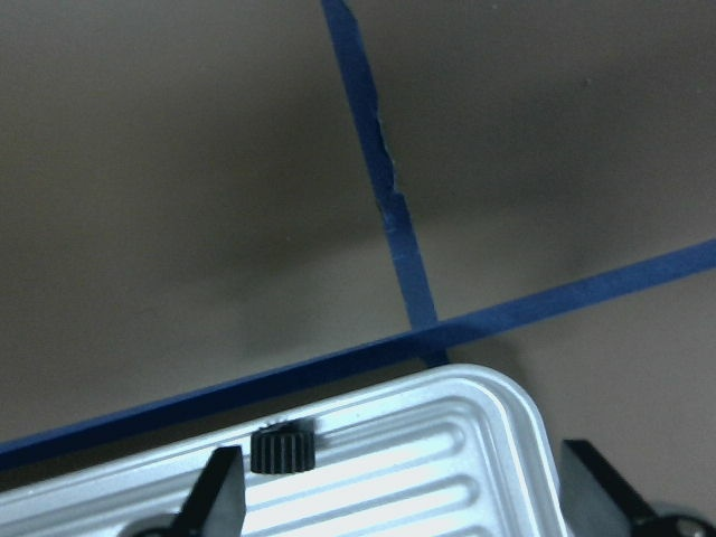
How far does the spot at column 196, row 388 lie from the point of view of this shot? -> 18.7 centimetres.
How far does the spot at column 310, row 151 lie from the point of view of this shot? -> 17.9 centimetres.
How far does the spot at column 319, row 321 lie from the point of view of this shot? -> 18.4 centimetres.
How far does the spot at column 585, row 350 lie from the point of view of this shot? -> 18.4 centimetres.
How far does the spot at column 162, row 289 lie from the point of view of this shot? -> 18.5 centimetres.
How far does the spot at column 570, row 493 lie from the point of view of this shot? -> 14.0 centimetres.
